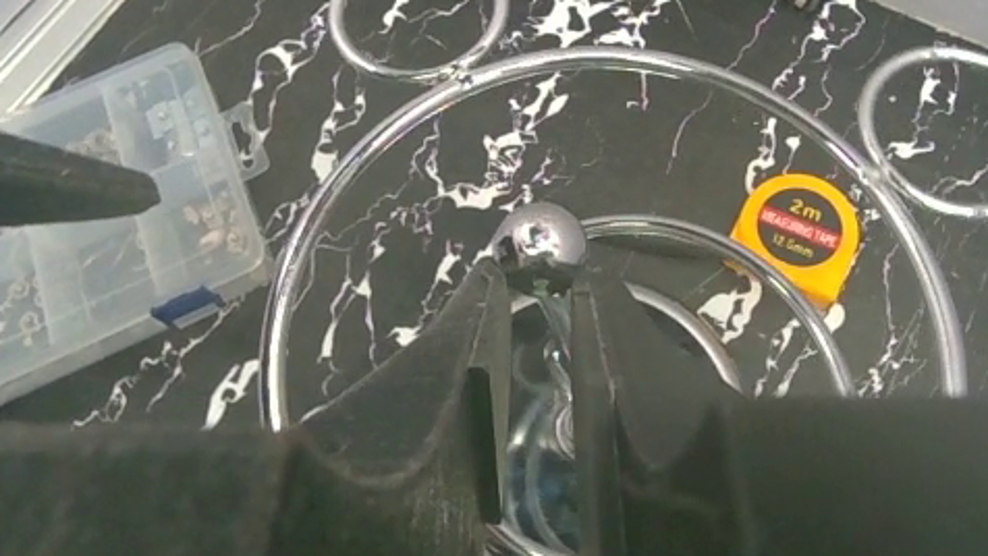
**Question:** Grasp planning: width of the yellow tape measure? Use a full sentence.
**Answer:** Side to side, the width of the yellow tape measure is about 55 mm.

